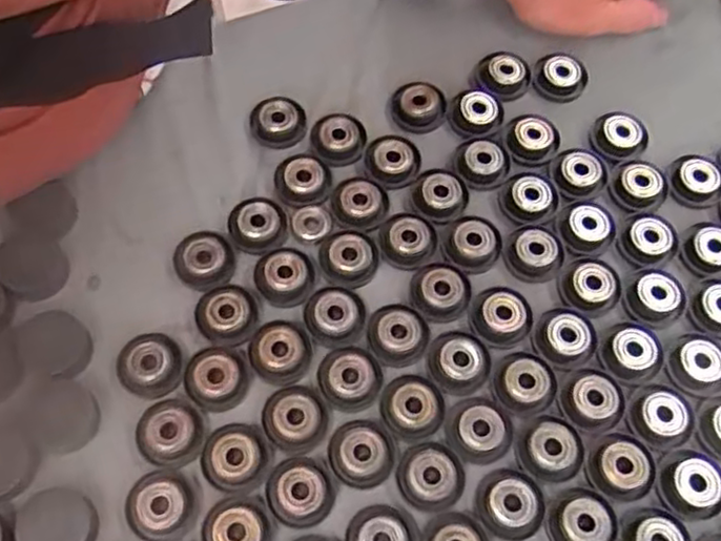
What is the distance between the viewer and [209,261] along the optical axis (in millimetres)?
381

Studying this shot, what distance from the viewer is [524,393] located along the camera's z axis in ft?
1.172

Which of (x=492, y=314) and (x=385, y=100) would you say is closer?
(x=492, y=314)

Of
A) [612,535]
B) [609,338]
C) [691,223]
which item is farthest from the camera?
[691,223]

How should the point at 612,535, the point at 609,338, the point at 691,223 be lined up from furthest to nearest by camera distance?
the point at 691,223 → the point at 609,338 → the point at 612,535

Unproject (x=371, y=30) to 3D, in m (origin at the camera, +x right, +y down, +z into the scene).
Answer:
(0.007, -0.151, 0.460)

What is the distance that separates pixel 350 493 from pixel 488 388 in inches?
3.37

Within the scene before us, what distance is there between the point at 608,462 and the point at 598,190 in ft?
0.509

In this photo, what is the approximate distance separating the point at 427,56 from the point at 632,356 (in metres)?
0.215

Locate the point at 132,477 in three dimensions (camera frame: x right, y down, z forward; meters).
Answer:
(-0.108, 0.098, 0.339)

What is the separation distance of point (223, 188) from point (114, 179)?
0.062m

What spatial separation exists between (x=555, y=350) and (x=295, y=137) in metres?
0.189

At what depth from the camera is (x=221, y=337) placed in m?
0.373

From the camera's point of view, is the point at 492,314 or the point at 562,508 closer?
the point at 562,508

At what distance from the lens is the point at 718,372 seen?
1.211 ft

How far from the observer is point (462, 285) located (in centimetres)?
38.3

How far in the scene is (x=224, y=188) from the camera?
0.410m

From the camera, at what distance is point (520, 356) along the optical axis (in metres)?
0.368

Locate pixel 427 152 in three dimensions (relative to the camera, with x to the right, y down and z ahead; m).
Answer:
(0.038, -0.068, 0.420)

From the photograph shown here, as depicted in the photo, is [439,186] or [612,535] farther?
[439,186]

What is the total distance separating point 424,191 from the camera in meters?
0.406

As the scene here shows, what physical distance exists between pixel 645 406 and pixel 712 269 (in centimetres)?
8.9

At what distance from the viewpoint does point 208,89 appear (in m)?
0.436
